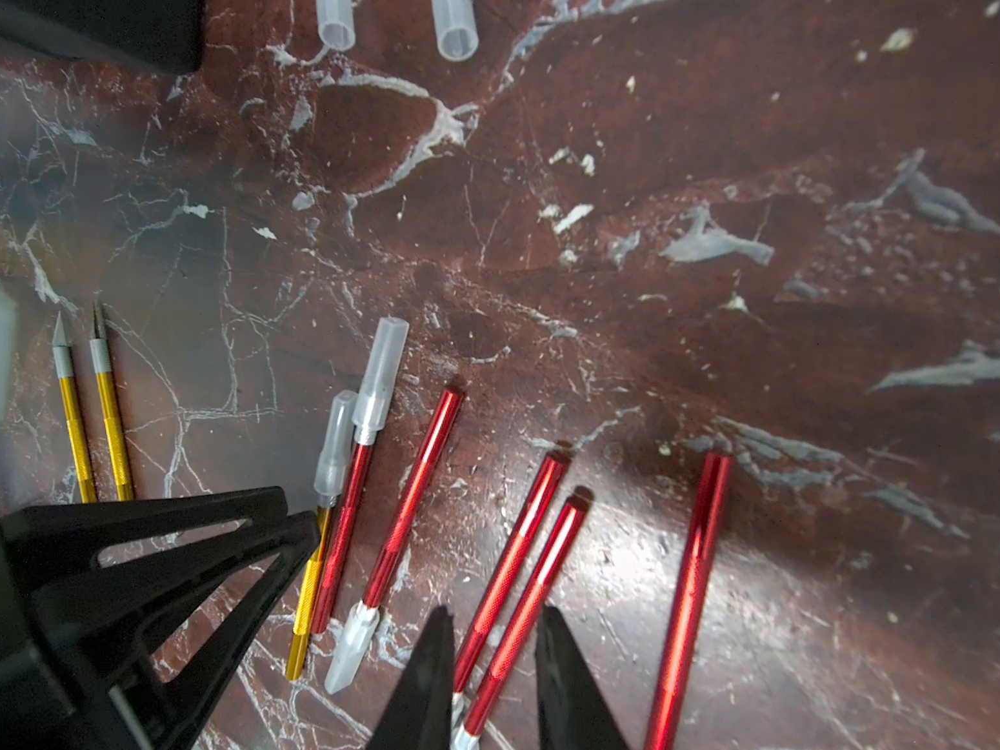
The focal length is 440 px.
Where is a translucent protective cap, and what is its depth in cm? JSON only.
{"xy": [393, 329], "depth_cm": 16.5}
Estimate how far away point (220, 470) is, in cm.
23.2
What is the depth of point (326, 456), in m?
0.18
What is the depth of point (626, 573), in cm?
13.5
